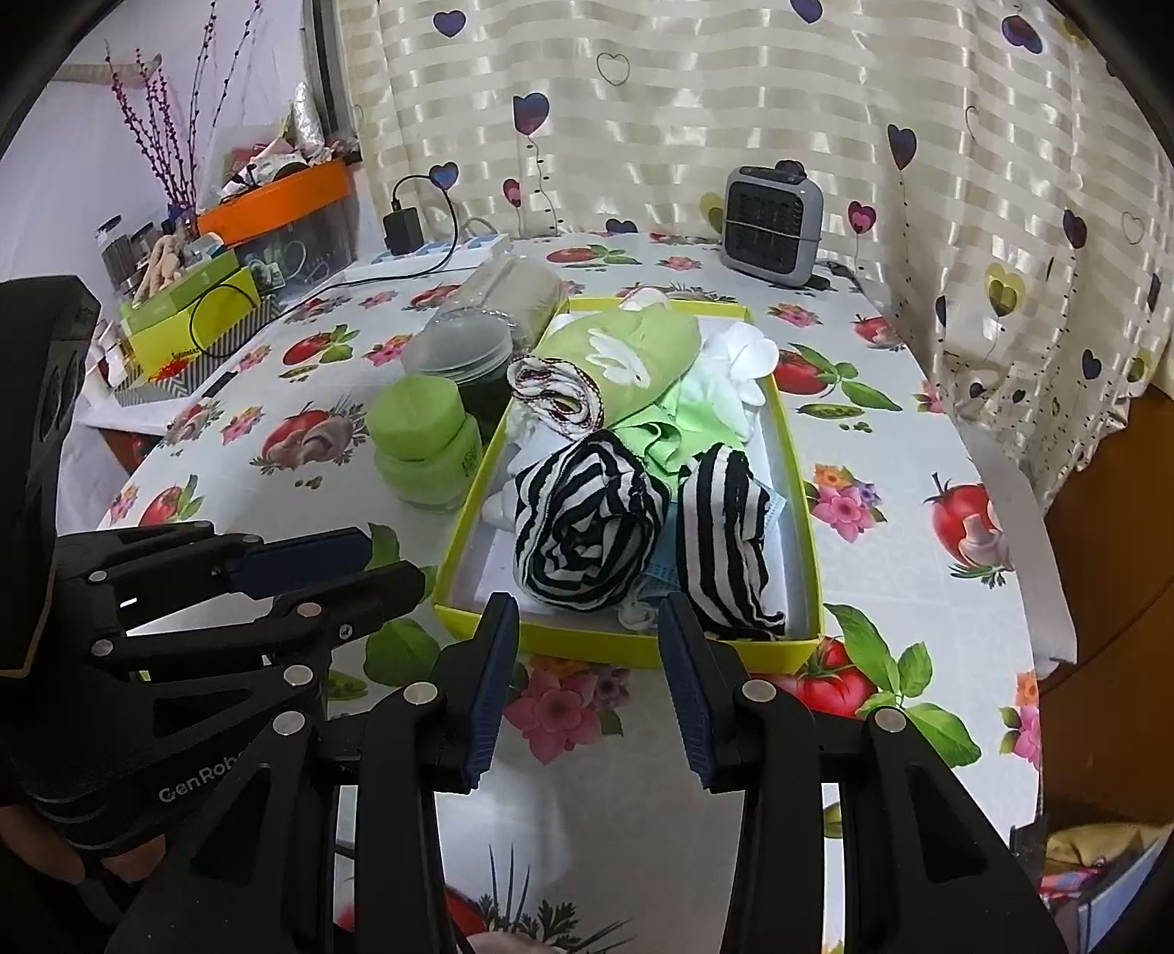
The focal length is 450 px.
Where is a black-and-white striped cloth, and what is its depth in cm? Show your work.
Pixel: (588, 525)
Endpoints: (591, 434), (591, 610)
Apparent size = 610 − 434 = 176 px
Actual size ≈ 7.0 cm
Depth = focal length × actual size / apparent size = 450 × 7.0 / 176 = 17.9 cm
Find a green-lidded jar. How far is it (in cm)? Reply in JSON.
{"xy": [425, 439], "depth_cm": 20.7}
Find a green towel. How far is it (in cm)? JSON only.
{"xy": [629, 352], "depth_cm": 21.2}
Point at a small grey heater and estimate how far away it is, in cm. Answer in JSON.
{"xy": [772, 223], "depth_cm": 39.9}
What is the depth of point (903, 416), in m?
0.273
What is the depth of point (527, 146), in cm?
49.6
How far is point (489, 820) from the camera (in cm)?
13.5
